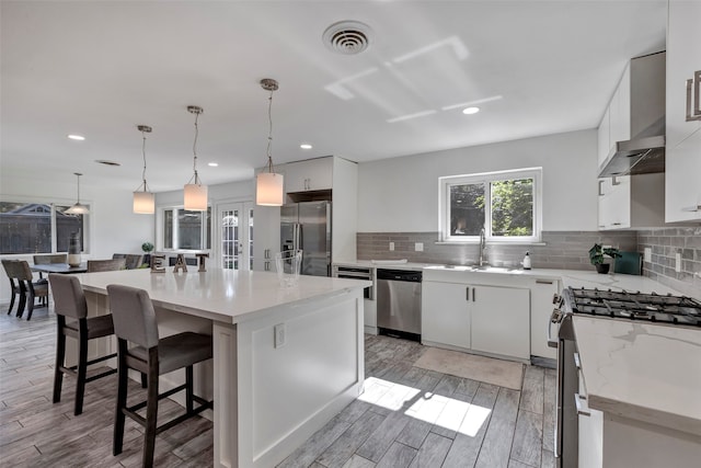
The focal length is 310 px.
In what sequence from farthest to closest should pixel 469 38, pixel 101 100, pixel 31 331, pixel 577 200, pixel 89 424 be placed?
pixel 31 331 → pixel 577 200 → pixel 101 100 → pixel 89 424 → pixel 469 38

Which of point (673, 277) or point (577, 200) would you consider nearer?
point (673, 277)

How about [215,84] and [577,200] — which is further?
[577,200]

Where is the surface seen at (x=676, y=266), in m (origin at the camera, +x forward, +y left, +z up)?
(2.02, -2.09, -0.21)

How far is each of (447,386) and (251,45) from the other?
112 inches

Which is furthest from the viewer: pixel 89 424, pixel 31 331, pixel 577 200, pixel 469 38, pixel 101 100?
pixel 31 331

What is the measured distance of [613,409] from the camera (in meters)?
0.71

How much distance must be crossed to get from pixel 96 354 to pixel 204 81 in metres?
2.62

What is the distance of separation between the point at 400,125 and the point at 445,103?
61 centimetres

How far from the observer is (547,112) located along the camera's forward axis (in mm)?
2762

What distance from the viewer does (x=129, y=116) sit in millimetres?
2895

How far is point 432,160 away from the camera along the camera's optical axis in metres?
4.14

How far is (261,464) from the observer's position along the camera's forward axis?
1.62m

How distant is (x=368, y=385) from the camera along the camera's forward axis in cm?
263

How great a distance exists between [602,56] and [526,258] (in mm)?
2020

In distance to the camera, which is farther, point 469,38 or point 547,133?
point 547,133

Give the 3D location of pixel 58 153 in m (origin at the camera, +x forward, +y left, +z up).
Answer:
(4.20, 3.90, 1.07)

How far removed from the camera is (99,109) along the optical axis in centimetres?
271

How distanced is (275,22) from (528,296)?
3048 millimetres

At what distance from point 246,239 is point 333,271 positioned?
9.23 feet

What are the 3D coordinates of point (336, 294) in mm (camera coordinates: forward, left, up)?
(2191, 95, -420)

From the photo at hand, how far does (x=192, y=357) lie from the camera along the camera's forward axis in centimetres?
177

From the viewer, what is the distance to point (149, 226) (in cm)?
779
